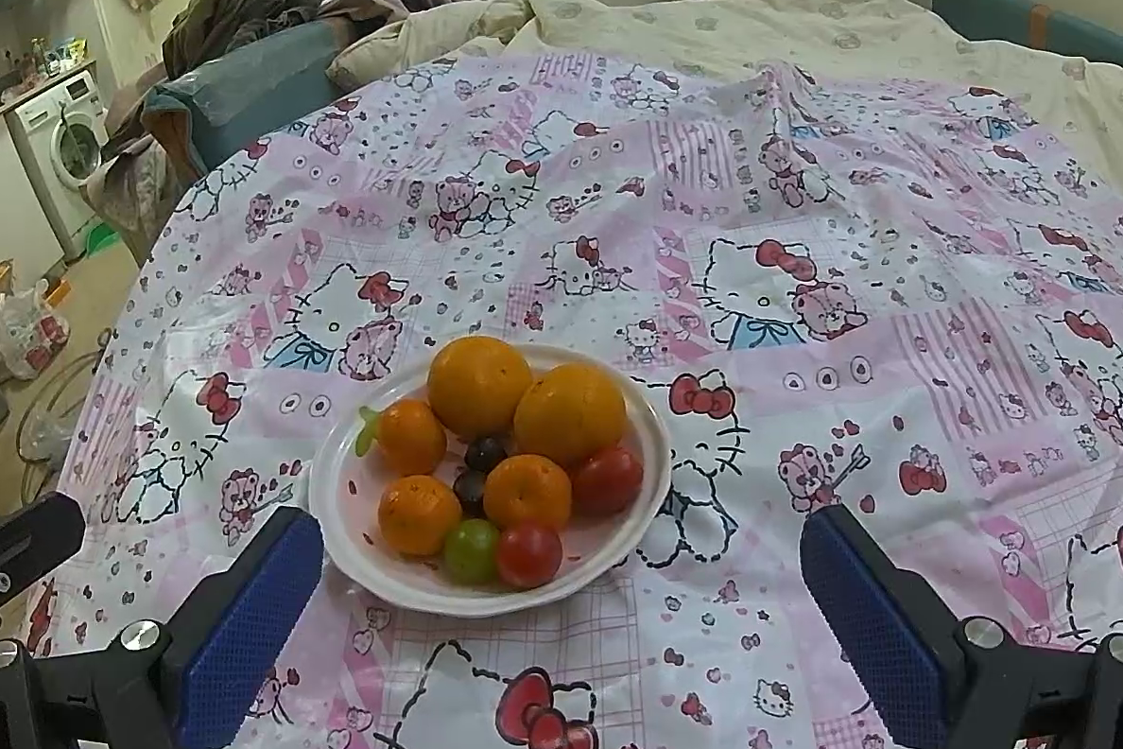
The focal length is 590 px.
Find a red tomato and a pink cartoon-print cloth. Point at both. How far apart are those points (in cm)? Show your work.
Red tomato: pixel (528, 555), depth ≈ 24.8 cm
Pink cartoon-print cloth: pixel (880, 300), depth ≈ 35.3 cm
Difference across the image ≈ 26.3 cm
Depth difference = 35.3 − 24.8 = 10.5 cm
Total distance = √(difference across the image² + depth difference²) = √(26.3² + 10.5²) = 28.3 cm
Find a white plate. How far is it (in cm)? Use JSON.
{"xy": [345, 487], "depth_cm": 30.7}
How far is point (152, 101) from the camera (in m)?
0.447
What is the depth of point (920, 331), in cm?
33.3
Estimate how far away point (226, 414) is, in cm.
35.1
